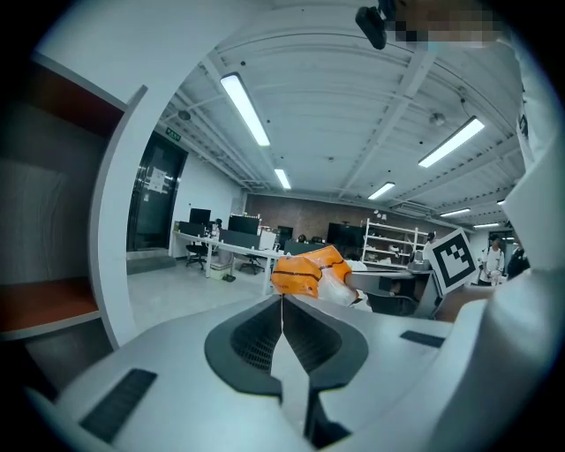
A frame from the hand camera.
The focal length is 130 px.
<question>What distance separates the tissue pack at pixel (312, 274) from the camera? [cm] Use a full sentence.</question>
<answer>Looking through the camera, the tissue pack at pixel (312, 274) is about 17.6 cm away.</answer>
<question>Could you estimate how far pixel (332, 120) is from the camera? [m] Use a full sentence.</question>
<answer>From where the picture was taken, pixel (332, 120) is about 1.611 m away.</answer>
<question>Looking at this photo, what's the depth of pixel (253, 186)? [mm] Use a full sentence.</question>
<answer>Seen from the camera, pixel (253, 186) lies at a depth of 4735 mm.</answer>
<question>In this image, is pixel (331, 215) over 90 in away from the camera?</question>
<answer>yes</answer>
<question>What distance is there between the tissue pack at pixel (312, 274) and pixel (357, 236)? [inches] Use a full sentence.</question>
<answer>The Euclidean distance from the tissue pack at pixel (312, 274) to pixel (357, 236) measures 183.1 in.</answer>
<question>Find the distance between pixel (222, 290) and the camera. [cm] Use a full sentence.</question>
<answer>Seen from the camera, pixel (222, 290) lies at a depth of 201.7 cm.</answer>
